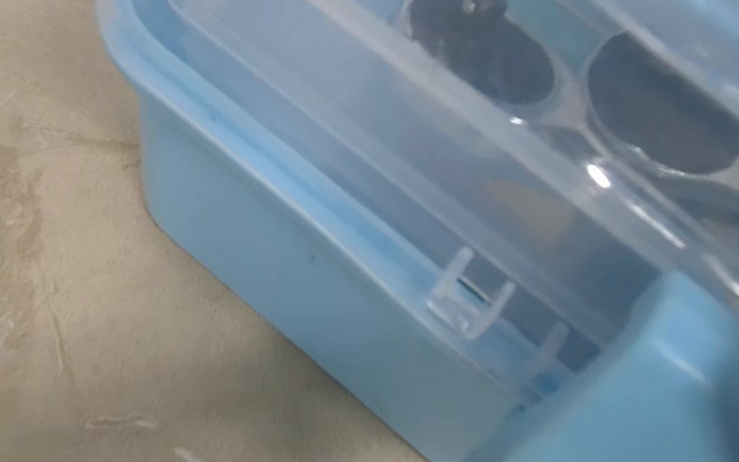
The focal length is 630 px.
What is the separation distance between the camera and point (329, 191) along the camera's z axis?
4.59 inches

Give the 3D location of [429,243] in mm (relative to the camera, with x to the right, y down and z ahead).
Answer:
(10, 2, 111)

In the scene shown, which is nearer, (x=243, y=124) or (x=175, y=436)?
(x=243, y=124)

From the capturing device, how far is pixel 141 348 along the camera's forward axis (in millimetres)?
162

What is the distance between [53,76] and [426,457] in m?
0.155

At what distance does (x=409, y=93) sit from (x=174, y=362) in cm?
9.9

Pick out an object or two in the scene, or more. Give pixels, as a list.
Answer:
- transparent lid (568, 22)

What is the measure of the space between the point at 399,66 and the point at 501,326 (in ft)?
0.142

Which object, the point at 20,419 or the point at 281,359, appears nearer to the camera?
the point at 20,419

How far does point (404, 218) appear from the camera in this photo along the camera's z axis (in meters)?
0.113

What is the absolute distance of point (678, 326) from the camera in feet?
0.261

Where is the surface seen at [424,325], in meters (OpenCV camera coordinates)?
(0.009, 0.015, 0.111)

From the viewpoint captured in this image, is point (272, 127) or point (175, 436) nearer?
point (272, 127)

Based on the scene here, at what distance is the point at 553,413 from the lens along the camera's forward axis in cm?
9.0

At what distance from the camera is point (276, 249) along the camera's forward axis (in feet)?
0.465

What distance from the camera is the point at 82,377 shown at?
154mm

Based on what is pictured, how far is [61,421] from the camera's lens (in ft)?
0.486
